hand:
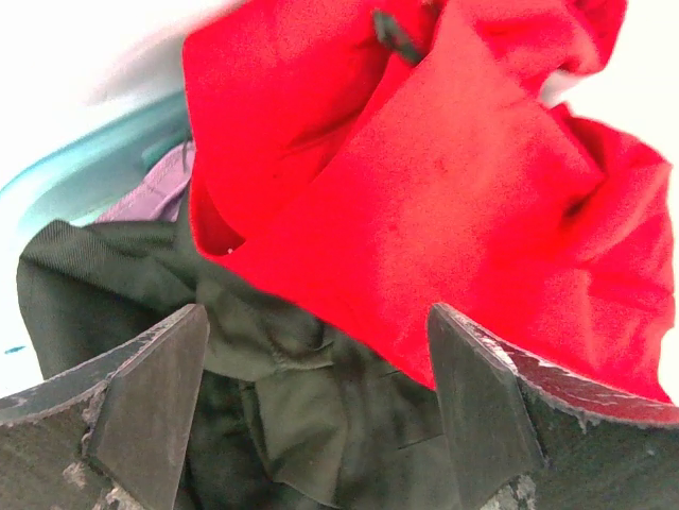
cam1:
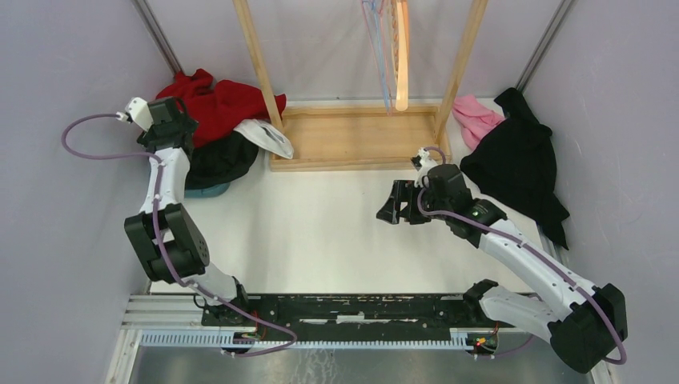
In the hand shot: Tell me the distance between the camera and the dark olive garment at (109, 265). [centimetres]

24.1

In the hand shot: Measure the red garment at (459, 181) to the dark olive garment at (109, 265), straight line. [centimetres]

18.7

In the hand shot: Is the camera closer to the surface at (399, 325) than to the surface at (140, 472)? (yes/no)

no

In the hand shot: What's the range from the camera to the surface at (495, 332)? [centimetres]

25.3

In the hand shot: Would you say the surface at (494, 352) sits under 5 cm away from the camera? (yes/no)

no

